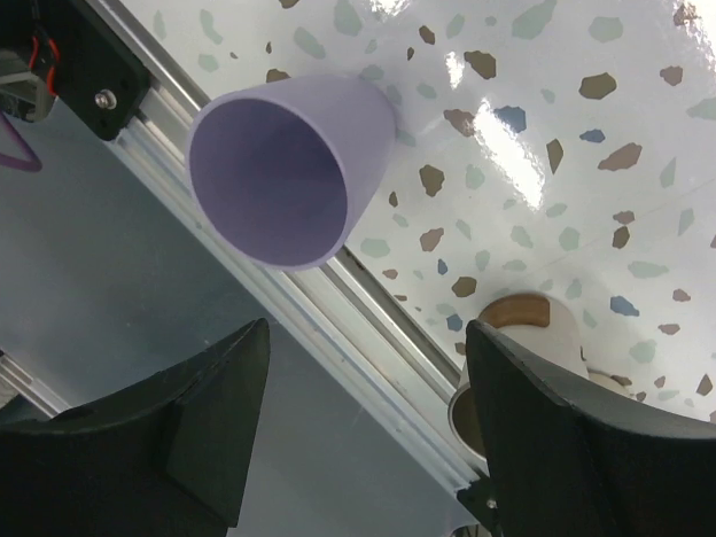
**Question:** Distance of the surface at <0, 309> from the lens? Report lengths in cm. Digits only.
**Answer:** 53.7

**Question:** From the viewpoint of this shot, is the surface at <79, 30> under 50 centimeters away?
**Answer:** Yes

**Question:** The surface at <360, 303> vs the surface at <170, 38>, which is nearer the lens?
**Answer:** surface at <170, 38>

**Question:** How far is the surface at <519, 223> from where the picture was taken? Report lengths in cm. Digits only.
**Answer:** 26.6

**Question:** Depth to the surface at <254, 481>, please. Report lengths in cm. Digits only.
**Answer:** 53.6

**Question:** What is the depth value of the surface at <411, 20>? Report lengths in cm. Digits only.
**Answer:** 23.1

